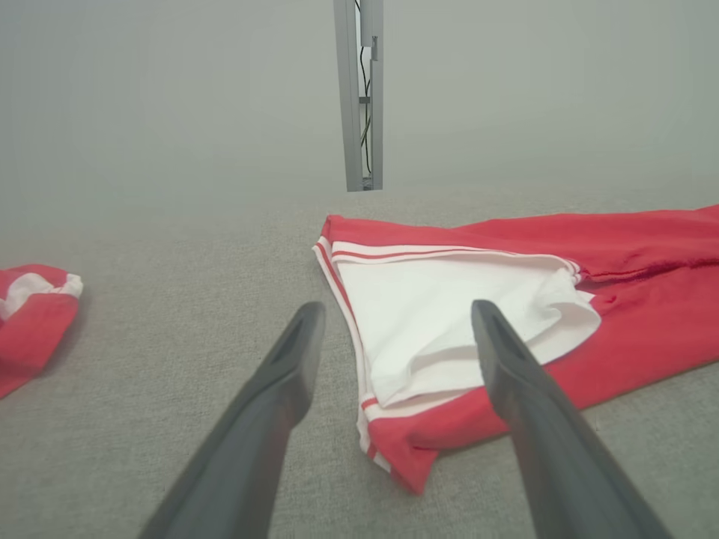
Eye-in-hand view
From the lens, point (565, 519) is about 49 millimeters away.
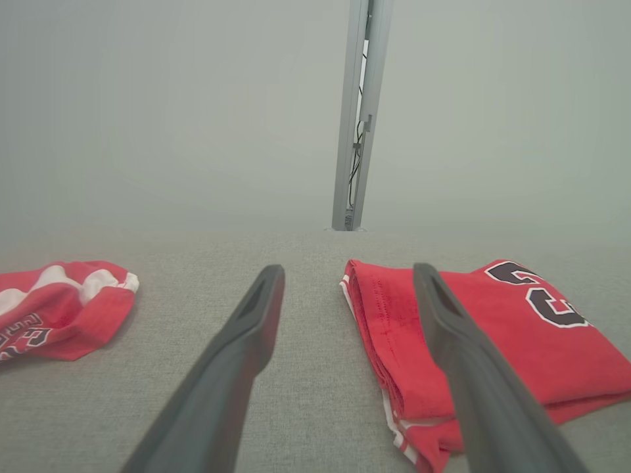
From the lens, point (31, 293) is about 259 millimeters away.
